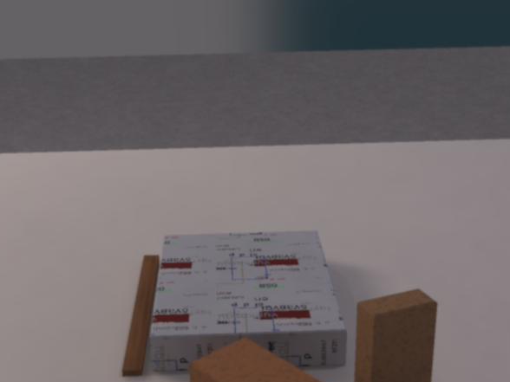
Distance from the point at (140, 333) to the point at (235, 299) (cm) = 5.7
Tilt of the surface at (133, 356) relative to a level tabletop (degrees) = 0
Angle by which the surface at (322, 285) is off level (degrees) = 0
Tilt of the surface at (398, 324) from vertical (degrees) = 0
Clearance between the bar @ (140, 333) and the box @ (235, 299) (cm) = 0.5
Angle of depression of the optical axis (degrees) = 21
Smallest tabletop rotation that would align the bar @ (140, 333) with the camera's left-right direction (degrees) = 87
